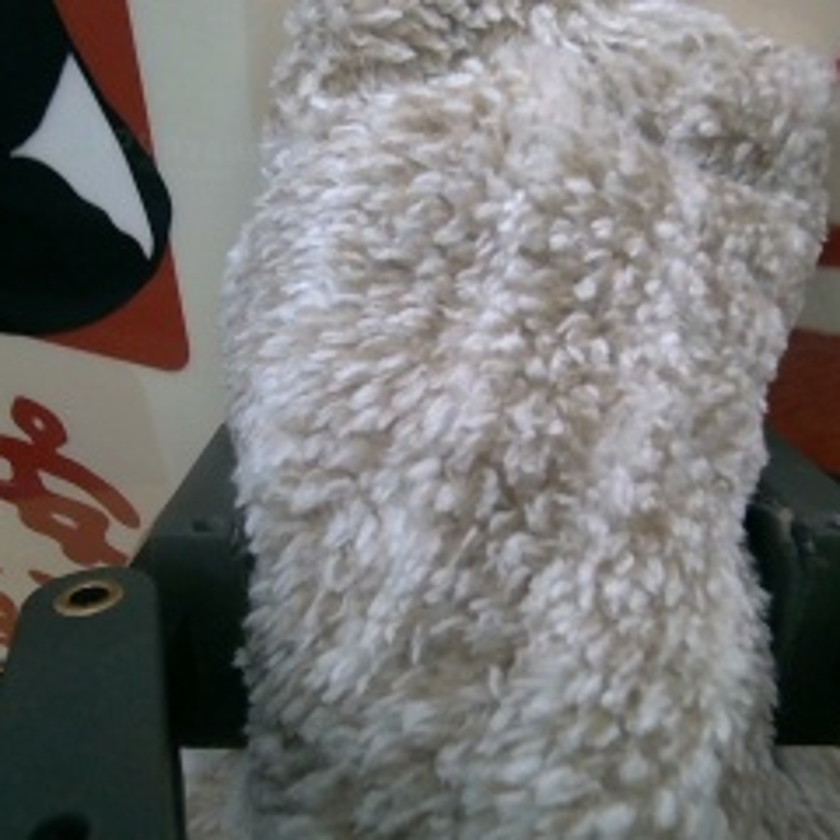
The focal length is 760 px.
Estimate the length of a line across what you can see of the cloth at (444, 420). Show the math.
Physical size ~ 5.3 cm
Opposite edges: (229, 420), (761, 420)
Size in the image = 761 - 229 = 532 px
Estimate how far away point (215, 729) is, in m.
0.076
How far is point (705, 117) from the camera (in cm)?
7.2
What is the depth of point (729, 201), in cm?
7.4
